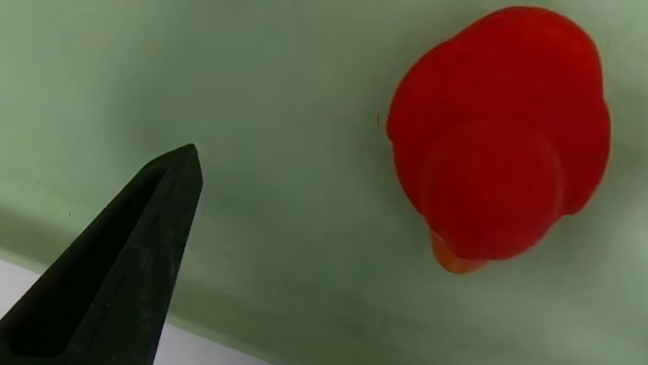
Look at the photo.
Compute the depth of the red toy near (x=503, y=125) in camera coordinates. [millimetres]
The distance between the lens and the red toy near (x=503, y=125) is 113 millimetres.
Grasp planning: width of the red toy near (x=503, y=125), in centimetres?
For the red toy near (x=503, y=125), the width is 4.4 centimetres.
